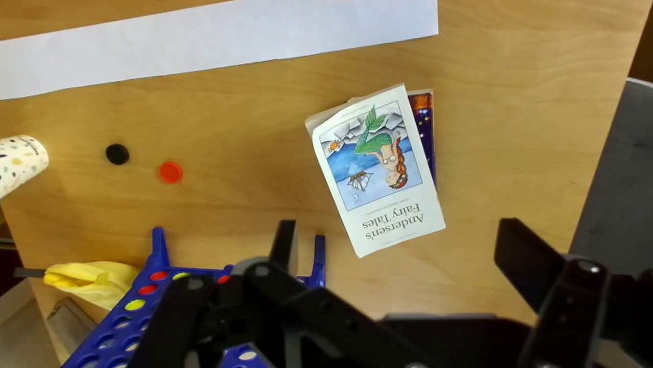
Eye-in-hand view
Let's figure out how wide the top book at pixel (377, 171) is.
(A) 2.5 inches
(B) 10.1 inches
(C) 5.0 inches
C
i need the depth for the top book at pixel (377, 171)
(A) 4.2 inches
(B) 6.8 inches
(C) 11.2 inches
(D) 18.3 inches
D
